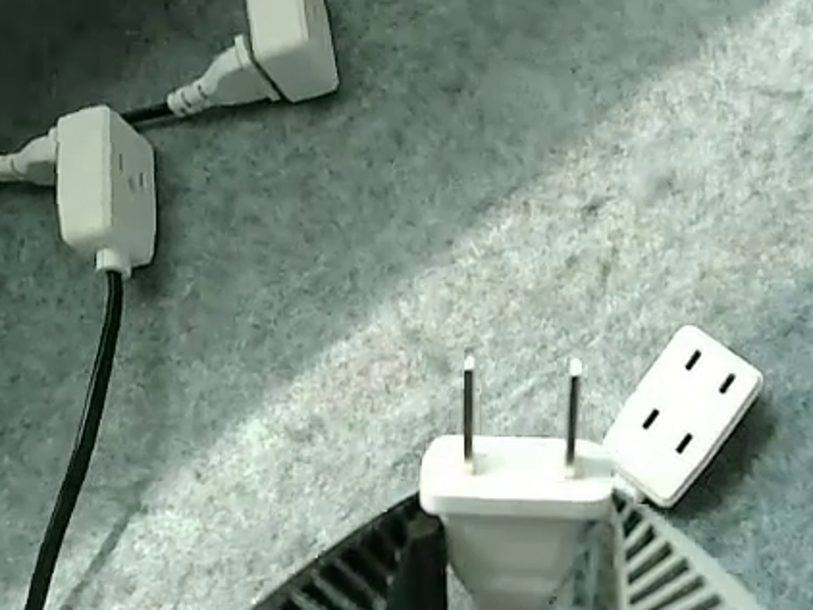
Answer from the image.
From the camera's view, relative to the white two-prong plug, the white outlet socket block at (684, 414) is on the right.
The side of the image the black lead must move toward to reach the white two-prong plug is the right.
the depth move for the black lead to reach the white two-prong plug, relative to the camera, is closer
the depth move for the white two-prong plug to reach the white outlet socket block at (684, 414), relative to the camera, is farther
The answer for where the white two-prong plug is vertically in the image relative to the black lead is down.
